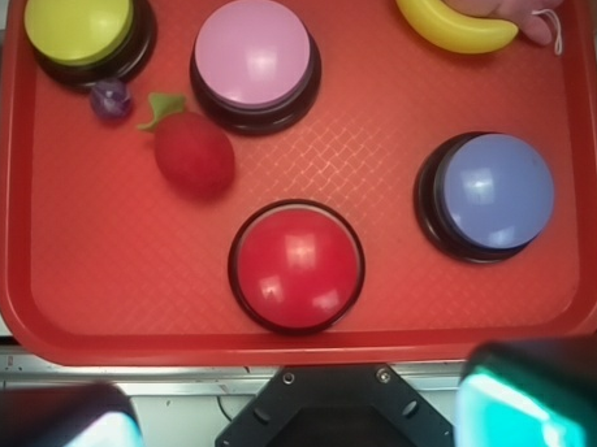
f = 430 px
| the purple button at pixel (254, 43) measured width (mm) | 71 |
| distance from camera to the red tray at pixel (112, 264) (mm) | 287 |
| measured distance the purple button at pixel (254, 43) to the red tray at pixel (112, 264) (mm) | 171 |
